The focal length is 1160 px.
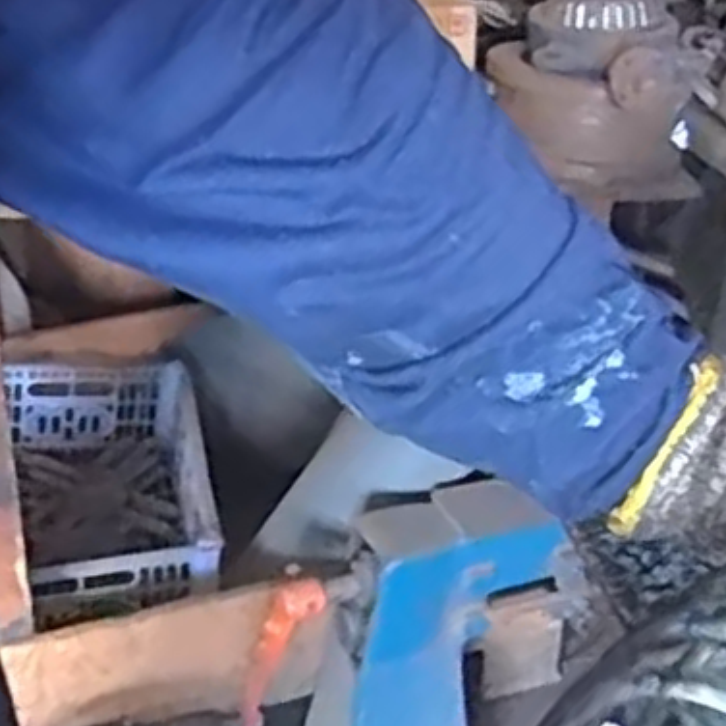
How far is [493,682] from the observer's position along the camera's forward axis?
1605 mm

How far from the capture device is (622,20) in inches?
46.56

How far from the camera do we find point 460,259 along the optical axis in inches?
13.57

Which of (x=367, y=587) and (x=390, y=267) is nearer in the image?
(x=390, y=267)

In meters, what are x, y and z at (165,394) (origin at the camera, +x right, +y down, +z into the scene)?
(-0.286, 0.046, 1.752)

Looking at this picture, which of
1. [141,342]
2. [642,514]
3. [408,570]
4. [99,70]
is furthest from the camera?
[141,342]

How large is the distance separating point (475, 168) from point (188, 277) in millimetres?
91

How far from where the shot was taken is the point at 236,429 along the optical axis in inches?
77.94

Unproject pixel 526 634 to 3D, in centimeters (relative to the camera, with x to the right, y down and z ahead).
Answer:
(22.0, 36.5, 155.4)

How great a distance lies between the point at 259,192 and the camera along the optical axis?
0.335 metres

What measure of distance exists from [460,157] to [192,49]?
0.084m

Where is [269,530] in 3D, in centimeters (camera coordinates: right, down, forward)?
(-11.4, 20.8, 147.7)

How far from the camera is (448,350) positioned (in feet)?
1.169

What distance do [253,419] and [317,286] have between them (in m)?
1.647

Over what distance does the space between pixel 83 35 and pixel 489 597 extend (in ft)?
3.455

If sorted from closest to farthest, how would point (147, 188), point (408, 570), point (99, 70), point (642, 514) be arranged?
1. point (99, 70)
2. point (147, 188)
3. point (642, 514)
4. point (408, 570)

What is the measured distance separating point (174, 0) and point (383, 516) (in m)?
0.976

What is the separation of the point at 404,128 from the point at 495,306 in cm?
5.9

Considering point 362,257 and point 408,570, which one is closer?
point 362,257

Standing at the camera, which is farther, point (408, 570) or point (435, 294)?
point (408, 570)

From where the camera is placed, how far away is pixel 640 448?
0.365 m

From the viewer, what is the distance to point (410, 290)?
0.344 m

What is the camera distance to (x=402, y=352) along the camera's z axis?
1.197ft
